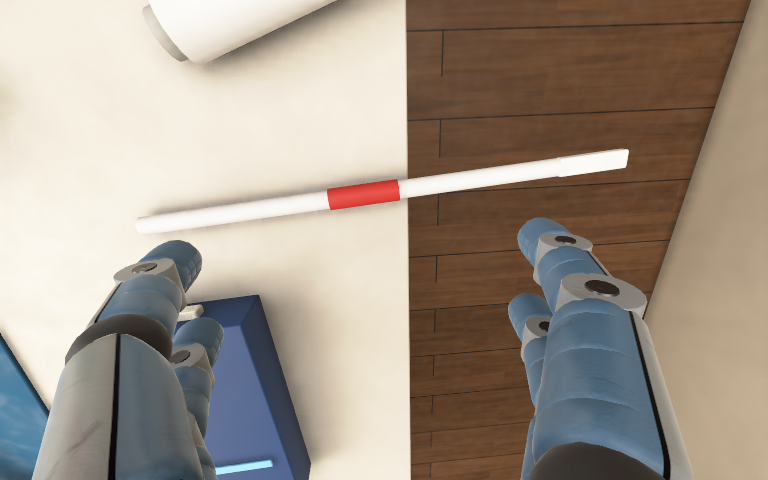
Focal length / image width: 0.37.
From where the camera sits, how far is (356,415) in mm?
371

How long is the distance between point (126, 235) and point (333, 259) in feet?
0.599

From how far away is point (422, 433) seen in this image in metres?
1.506

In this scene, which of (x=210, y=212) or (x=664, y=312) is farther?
(x=664, y=312)

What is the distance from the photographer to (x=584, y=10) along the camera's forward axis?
887 mm

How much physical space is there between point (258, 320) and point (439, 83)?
2.945 feet

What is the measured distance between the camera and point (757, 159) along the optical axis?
0.917 metres

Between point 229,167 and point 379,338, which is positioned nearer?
point 229,167

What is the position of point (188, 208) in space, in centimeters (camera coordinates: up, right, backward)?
(2.7, -17.0, -26.4)

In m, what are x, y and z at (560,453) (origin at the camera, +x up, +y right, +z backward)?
(-0.029, 0.024, -0.041)

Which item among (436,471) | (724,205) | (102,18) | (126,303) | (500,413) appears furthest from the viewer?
(436,471)

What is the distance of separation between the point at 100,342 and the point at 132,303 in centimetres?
1.7

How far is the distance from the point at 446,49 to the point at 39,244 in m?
0.980

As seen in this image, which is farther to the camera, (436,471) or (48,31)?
(436,471)

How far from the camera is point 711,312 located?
1.067 metres

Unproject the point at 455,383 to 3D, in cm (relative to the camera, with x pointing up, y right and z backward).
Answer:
(-66.1, 33.0, -139.8)

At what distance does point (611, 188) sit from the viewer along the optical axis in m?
1.099

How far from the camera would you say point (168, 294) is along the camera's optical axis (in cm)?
8.9

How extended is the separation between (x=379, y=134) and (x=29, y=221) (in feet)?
1.007

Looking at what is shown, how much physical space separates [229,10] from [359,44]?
0.289ft

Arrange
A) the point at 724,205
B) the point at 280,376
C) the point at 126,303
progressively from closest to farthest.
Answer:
1. the point at 126,303
2. the point at 280,376
3. the point at 724,205

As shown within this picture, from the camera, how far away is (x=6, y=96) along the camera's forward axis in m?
0.224

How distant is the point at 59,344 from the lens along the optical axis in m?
0.305
